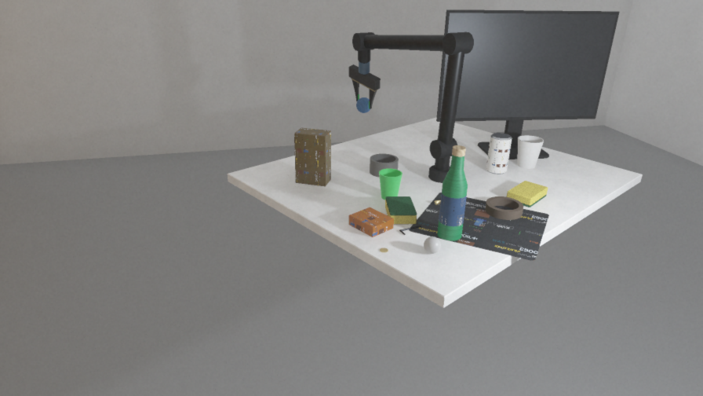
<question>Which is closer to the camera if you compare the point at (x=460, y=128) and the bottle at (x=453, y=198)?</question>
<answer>the bottle at (x=453, y=198)</answer>
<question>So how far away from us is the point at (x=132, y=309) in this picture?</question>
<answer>2.31 metres</answer>
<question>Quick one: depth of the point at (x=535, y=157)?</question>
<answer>1.69 metres</answer>
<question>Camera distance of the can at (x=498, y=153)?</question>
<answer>1.63 metres</answer>
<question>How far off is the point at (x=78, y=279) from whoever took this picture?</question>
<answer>2.52 metres</answer>
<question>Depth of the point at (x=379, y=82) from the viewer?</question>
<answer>1.83 metres</answer>
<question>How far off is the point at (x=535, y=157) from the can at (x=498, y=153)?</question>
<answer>0.16 metres</answer>
